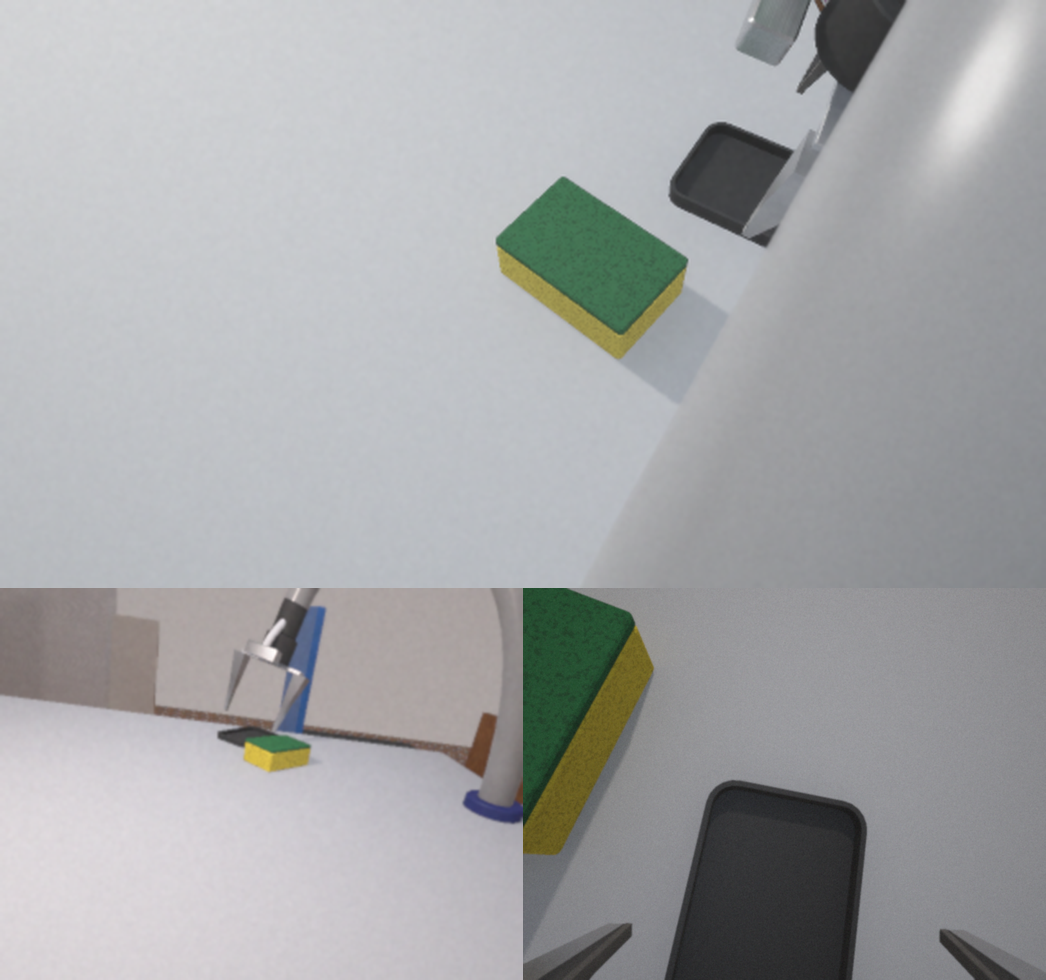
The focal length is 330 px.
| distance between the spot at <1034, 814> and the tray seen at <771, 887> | 15.1 cm. |
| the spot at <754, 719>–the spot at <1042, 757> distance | 16.8 cm. |
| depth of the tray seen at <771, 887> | 15.1 cm. |
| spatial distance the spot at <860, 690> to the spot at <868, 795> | 6.1 cm. |
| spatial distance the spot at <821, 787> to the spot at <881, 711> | 5.7 cm. |
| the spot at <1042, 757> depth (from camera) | 19.2 cm. |
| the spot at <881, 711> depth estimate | 18.5 cm. |
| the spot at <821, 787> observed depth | 16.9 cm. |
